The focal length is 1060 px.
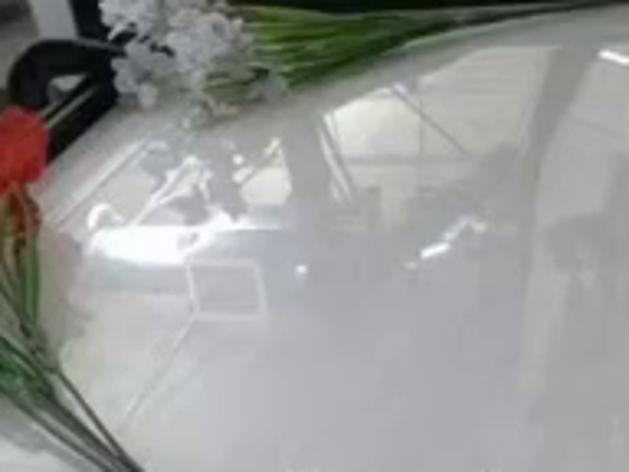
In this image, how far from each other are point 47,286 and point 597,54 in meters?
0.336

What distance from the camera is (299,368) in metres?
0.378

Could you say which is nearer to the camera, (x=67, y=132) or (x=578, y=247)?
(x=578, y=247)

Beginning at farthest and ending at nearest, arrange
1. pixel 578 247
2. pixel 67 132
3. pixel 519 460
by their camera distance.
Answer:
pixel 67 132 → pixel 578 247 → pixel 519 460

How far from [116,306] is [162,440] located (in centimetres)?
10.0

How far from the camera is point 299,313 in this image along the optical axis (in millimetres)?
410

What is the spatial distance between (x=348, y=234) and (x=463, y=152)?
0.089 metres

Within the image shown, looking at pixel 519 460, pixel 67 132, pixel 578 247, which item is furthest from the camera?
pixel 67 132

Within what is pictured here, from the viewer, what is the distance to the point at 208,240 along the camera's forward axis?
1.568 feet

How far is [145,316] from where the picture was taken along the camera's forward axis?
0.426 m

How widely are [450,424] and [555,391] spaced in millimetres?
36

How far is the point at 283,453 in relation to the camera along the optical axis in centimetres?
33.5

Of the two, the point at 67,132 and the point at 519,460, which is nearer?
the point at 519,460

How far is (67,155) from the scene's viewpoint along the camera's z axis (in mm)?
597

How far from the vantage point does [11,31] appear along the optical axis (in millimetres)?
4289

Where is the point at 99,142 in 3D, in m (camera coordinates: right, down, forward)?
(-0.122, -0.052, 0.610)

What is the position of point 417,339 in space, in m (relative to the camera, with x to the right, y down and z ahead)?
(0.037, 0.038, 0.381)

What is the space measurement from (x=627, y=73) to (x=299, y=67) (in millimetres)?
188

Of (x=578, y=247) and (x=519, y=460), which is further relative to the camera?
(x=578, y=247)

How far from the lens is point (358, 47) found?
0.659m

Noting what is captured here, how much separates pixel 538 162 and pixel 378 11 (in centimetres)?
25.3

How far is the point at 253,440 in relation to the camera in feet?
1.130

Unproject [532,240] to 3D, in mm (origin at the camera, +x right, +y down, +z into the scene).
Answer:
(88, 3, 432)
